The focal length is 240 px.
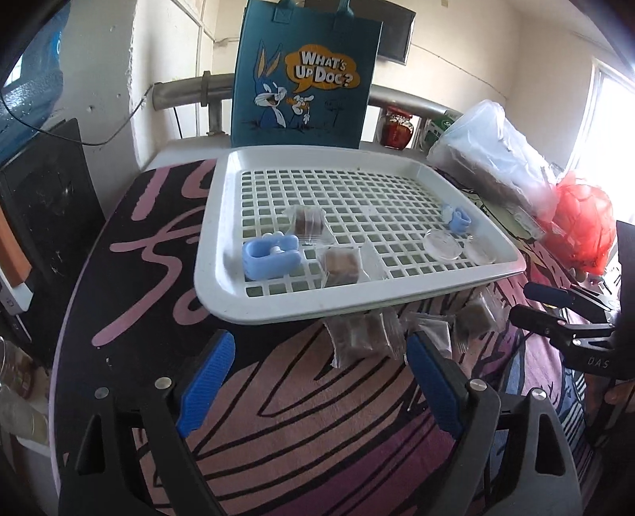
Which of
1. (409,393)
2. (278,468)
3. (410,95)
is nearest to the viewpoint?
(278,468)

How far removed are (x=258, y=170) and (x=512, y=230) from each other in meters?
0.417

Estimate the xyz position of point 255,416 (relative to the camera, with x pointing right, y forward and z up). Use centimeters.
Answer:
(-3.4, 11.0, -8.1)

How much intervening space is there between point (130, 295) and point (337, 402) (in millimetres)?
164

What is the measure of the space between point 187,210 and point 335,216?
0.507 ft

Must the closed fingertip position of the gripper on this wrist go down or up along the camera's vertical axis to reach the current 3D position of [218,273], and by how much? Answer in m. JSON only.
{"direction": "up", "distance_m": 0.030}

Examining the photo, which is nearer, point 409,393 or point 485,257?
point 409,393

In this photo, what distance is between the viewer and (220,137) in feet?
1.367

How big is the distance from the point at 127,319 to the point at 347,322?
152mm

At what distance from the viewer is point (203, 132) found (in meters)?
0.832

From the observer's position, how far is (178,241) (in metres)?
0.193

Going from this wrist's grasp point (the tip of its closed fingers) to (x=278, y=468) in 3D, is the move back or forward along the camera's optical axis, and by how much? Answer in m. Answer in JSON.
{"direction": "back", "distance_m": 0.039}

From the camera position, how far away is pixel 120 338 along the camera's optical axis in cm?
12.0

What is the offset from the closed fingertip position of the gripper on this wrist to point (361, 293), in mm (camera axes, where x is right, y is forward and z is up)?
(24, 5, 19)

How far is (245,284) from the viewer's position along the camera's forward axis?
0.159m

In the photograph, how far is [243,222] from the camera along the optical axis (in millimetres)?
208

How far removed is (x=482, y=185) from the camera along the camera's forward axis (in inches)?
15.24

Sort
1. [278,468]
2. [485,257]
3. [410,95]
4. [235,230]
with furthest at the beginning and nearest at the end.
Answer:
[410,95] > [485,257] > [235,230] > [278,468]

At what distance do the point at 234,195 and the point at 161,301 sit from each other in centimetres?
13.5

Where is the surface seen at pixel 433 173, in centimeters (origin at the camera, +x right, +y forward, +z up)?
(17.7, 32.9, 14.3)

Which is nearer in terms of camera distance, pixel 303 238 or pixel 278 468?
pixel 278 468

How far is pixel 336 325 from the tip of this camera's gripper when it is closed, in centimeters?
1.7

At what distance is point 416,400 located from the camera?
0.127 m

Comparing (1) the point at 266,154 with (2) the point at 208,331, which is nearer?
(2) the point at 208,331

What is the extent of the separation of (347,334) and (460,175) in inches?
17.77

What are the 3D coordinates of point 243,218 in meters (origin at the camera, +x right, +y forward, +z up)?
(-0.068, 0.211, 0.043)

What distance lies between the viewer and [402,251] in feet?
0.690
